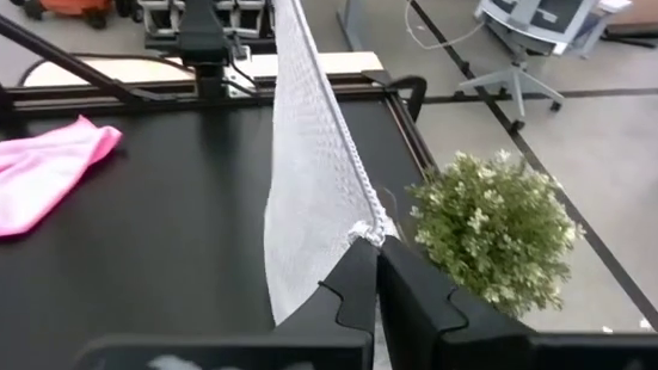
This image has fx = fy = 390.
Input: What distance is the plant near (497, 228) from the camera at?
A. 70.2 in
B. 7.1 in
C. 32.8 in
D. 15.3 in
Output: D
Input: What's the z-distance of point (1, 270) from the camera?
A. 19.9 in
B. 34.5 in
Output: A
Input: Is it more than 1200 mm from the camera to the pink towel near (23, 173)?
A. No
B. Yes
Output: A
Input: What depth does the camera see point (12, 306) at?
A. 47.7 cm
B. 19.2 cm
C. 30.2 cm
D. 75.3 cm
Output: A
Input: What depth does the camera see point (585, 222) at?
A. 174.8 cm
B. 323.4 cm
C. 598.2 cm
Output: A
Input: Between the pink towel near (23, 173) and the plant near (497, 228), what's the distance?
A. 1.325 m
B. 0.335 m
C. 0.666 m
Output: C
